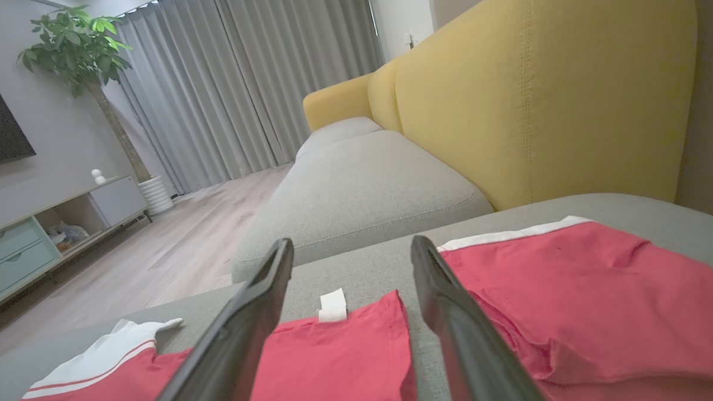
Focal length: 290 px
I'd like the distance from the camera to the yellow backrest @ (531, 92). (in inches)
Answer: I'd say 18.4 in.
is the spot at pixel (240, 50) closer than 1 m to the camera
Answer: nope
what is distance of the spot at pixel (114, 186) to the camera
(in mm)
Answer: Its depth is about 2385 mm.
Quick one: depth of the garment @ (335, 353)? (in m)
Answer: 0.224 m or so.
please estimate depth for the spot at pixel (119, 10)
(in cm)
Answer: I'd say 307.3 cm.
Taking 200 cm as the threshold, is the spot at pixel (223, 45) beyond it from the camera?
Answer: yep
